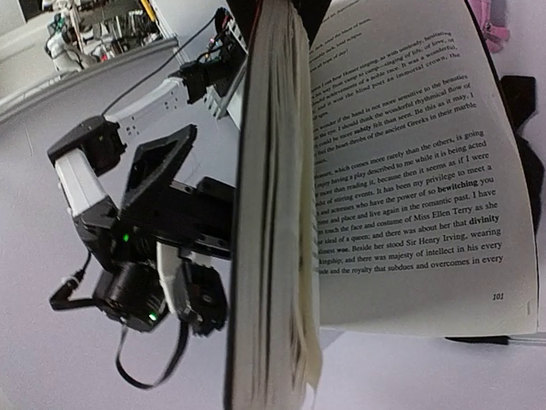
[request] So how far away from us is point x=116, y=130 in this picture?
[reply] From the viewpoint of this photo, point x=116, y=130 is 19.8 inches away.
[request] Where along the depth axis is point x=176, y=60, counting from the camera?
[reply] Point x=176, y=60 has a depth from the camera of 34.5 inches.
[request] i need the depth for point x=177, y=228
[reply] The distance from the camera to point x=177, y=228 is 9.6 inches.
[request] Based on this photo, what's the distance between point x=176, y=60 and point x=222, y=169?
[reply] The actual distance between point x=176, y=60 and point x=222, y=169 is close to 15.6 inches.
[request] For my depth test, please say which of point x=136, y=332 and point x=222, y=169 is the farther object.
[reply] Between point x=136, y=332 and point x=222, y=169, the greater distance from the camera belongs to point x=222, y=169.
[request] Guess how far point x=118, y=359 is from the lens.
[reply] The photo places point x=118, y=359 at a depth of 25.5 inches.
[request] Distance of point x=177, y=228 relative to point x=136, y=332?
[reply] A string stretched from point x=136, y=332 to point x=177, y=228 would measure 23.3 inches.
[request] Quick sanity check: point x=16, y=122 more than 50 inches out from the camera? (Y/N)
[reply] N
